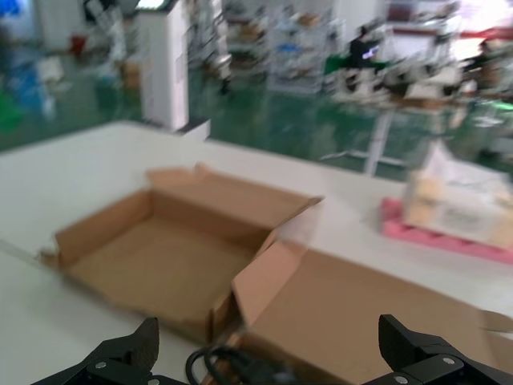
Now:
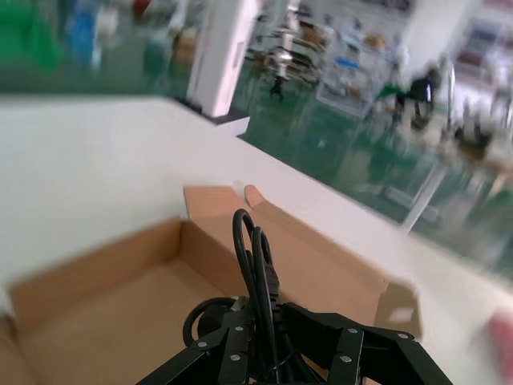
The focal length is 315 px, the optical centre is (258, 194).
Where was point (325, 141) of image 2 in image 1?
[290, 126]
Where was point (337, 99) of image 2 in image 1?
[288, 84]
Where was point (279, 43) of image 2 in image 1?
[214, 49]
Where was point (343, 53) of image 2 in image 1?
[282, 39]
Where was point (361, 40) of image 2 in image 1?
[294, 23]
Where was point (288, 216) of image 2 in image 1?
[231, 178]
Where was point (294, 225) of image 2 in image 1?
[236, 182]
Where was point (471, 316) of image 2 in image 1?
[369, 206]
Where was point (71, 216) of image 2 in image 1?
[74, 212]
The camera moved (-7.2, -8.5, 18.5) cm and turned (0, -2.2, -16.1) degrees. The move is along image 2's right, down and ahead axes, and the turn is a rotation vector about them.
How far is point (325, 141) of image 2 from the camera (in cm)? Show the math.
In image 1: (290, 126)
Lens distortion: small
Corrected for the turn = (290, 126) rotated by (0, 2.2, 16.1) degrees = (320, 139)
Parallax in x = 320 - 325 = -5 px, too small to triangulate
Estimated depth ≈ 396.4 cm
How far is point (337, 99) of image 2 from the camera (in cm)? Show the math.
In image 1: (288, 84)
Lens distortion: small
Corrected for the turn = (288, 84) rotated by (0, 2.2, 16.1) degrees = (330, 98)
Parallax in x = 330 - 337 = -7 px, too small to triangulate
Estimated depth ≈ 559.1 cm
